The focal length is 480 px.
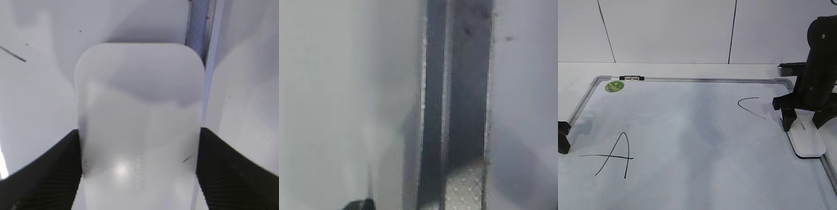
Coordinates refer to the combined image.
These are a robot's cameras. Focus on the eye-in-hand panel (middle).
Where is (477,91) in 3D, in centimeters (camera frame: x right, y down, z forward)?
(1.5, -0.3, 12.1)

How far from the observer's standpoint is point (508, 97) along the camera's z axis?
0.398 ft

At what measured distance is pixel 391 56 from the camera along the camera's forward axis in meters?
0.12

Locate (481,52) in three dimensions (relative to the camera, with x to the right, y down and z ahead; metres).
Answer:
(0.016, -0.013, 0.119)

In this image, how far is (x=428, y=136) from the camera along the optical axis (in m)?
0.12

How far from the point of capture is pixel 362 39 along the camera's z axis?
11.9 cm

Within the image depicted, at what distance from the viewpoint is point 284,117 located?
12.3 cm

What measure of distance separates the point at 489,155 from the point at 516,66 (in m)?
0.02

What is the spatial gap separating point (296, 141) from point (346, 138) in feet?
0.04

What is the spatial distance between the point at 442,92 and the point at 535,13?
0.100 feet

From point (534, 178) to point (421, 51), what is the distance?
0.147ft

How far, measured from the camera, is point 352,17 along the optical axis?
11.8 centimetres

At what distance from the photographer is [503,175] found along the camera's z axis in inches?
4.93

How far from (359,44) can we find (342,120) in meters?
0.02

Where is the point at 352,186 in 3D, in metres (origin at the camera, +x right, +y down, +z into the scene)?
(-0.017, 0.021, 0.127)

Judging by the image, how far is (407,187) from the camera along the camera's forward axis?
126 millimetres

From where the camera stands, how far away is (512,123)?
0.402 ft

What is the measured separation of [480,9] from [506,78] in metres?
0.02
